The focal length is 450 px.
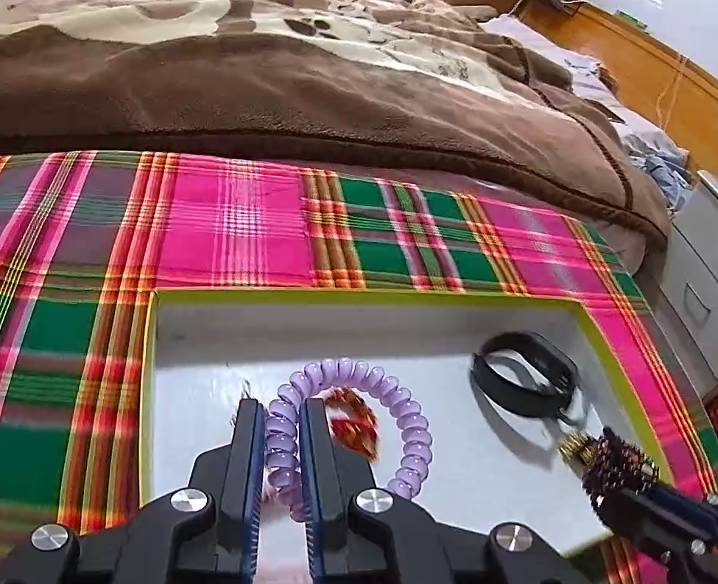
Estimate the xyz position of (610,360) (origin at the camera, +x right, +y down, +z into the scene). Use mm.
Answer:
(172, 45, 271)

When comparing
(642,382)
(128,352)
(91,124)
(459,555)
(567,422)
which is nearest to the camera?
(459,555)

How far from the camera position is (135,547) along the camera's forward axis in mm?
60

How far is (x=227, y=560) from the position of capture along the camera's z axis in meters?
0.066

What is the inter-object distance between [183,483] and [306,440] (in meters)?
0.099

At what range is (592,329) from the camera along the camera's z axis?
0.287m

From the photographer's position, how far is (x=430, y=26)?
1174 mm

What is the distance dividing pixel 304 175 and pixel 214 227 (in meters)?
0.100

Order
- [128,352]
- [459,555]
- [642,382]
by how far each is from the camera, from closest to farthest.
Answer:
[459,555] < [128,352] < [642,382]

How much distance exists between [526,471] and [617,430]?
8.7 centimetres

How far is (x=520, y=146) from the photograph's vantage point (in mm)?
769

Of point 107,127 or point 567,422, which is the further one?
point 107,127

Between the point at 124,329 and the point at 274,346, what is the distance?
0.079m

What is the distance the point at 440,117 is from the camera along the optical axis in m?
0.733

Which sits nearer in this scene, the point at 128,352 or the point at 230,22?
the point at 128,352

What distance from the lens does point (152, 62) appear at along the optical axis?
550mm

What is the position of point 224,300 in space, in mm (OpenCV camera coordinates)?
(-64, 4, 209)

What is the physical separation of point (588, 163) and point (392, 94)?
1.458ft

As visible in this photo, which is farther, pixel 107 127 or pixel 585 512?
pixel 107 127

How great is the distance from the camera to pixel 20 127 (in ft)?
1.467

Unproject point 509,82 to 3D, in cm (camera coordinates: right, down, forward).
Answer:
(43.8, -57.1, 111.5)

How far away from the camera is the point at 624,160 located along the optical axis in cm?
94.8

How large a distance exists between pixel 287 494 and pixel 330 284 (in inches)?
6.91
